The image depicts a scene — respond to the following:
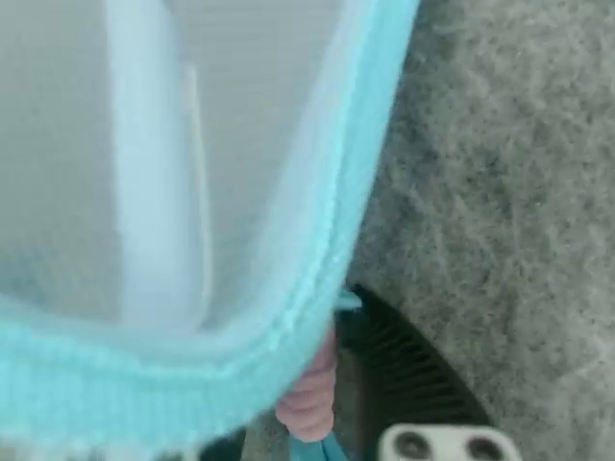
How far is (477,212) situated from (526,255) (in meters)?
0.022

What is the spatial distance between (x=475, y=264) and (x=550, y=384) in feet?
0.157

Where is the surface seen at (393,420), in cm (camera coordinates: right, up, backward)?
(1.9, -4.6, -10.5)

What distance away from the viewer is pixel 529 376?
140mm

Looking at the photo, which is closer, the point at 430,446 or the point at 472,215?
the point at 430,446

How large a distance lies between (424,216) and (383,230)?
1.4 cm

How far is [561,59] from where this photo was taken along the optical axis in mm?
141

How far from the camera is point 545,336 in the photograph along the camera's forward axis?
0.462 feet

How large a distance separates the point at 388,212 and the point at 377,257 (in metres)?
0.014

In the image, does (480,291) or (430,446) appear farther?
(480,291)

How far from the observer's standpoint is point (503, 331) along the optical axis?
13.8cm

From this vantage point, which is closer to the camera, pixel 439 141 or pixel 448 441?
pixel 448 441

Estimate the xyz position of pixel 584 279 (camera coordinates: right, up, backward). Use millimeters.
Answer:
(88, -16, -143)

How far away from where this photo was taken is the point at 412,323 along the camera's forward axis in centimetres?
13.2

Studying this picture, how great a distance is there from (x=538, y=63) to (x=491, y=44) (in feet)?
0.057

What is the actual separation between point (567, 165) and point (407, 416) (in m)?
0.096

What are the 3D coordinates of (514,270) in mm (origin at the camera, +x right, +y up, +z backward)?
(63, -13, -139)

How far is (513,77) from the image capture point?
0.138m

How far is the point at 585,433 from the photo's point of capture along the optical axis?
0.473 ft

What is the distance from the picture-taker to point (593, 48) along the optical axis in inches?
5.64

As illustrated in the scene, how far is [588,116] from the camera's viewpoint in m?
0.143
